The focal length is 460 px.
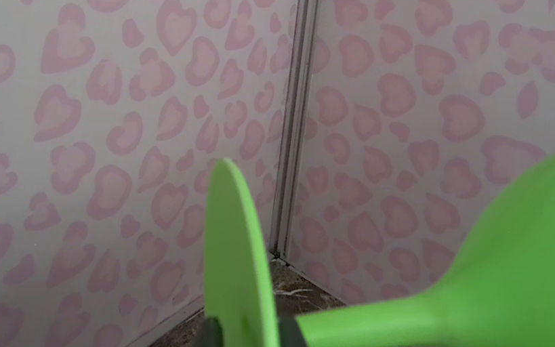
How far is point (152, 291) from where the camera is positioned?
2.503ft

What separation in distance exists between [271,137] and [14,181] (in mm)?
483

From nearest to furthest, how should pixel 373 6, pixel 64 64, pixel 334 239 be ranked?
pixel 64 64, pixel 373 6, pixel 334 239

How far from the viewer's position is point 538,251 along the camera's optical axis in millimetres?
114

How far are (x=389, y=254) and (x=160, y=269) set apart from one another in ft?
1.37

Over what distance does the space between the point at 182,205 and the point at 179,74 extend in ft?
0.68

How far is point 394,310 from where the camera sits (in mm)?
119

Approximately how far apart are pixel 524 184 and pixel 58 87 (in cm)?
51.3

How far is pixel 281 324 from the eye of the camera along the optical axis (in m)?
0.10

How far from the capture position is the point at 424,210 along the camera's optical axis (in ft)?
2.74

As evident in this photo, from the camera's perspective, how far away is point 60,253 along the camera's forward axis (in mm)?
597

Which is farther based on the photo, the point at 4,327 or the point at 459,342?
the point at 4,327

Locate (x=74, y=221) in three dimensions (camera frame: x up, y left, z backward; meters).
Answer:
(-0.055, 0.267, -0.597)

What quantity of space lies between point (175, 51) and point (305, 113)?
35.1cm

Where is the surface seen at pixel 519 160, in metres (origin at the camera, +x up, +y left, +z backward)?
(0.025, -0.361, -0.723)

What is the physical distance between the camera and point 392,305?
0.12 meters

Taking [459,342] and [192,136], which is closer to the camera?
[459,342]

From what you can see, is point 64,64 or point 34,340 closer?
point 64,64

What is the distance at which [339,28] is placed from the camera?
0.82 meters

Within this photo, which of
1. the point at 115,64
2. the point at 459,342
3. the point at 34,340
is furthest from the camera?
the point at 34,340

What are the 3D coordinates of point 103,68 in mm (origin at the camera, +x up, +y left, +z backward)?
(126, 223, -552)

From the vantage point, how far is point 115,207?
0.64m

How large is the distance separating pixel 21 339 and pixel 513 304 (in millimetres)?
630
